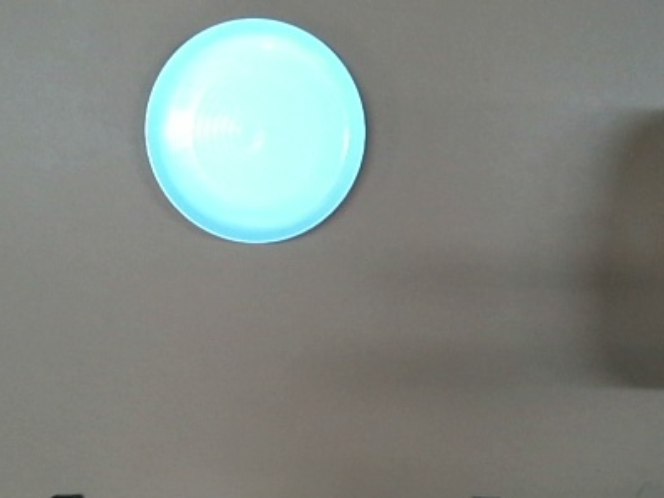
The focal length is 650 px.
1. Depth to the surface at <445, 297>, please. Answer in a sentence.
It's 59.4 cm away.
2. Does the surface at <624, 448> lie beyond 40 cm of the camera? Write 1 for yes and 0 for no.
1
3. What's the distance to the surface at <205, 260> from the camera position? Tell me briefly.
Depth: 58.0 cm.
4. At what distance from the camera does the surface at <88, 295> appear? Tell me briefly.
Somewhere near 57.8 cm.
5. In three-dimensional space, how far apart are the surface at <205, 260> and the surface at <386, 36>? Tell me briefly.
Best guess: 25.1 cm.
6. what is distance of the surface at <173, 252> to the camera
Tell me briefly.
57.8 cm, roughly.
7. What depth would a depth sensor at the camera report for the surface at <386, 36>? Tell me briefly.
Depth: 56.9 cm.
